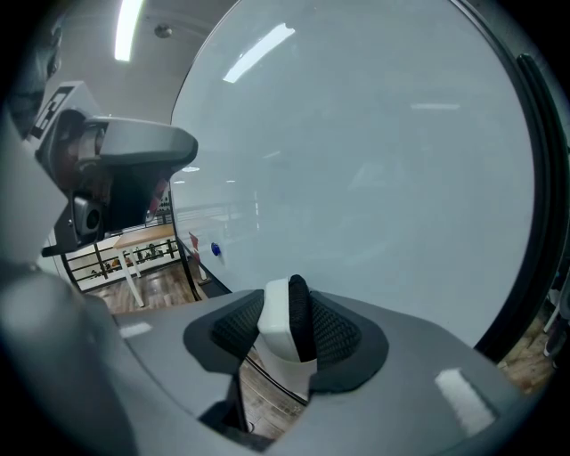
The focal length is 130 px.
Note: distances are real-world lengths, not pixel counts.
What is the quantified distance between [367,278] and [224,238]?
22.9 centimetres

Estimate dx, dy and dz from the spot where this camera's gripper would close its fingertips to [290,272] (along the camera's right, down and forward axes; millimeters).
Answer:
(12, -4, 37)

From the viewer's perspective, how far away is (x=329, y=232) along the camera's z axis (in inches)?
4.21

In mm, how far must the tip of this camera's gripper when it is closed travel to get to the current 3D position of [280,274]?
49

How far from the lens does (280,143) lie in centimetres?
11.9

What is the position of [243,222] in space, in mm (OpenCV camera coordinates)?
(-61, -7, 185)

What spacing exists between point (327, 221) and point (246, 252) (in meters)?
0.136

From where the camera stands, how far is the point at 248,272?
0.673ft

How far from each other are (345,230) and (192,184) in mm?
406

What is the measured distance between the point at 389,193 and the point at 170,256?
10.789 ft

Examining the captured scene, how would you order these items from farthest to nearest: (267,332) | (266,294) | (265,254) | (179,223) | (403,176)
(179,223) > (265,254) > (266,294) > (267,332) > (403,176)

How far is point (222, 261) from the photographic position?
0.885 feet

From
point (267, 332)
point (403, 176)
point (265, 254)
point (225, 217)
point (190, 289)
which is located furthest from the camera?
point (190, 289)

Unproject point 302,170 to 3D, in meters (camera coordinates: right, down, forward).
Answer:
(0.014, -0.049, 0.111)

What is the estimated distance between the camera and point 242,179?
0.168 metres

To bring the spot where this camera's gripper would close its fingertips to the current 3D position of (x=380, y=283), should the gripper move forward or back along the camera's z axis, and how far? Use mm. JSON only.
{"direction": "back", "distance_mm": 21}

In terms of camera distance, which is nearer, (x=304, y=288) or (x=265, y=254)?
(x=304, y=288)

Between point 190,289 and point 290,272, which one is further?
point 190,289

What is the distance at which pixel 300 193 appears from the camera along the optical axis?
0.117 m

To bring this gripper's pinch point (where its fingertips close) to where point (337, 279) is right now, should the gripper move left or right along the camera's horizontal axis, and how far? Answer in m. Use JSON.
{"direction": "right", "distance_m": 0.051}

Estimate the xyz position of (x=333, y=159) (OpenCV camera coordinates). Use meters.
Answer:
(0.035, -0.051, 0.093)

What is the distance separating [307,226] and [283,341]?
9.7 cm

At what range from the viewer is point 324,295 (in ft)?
0.310

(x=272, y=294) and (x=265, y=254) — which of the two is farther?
(x=265, y=254)

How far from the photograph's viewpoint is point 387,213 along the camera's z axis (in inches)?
3.02

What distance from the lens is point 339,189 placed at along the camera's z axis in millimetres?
95

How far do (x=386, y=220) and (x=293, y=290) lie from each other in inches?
3.49
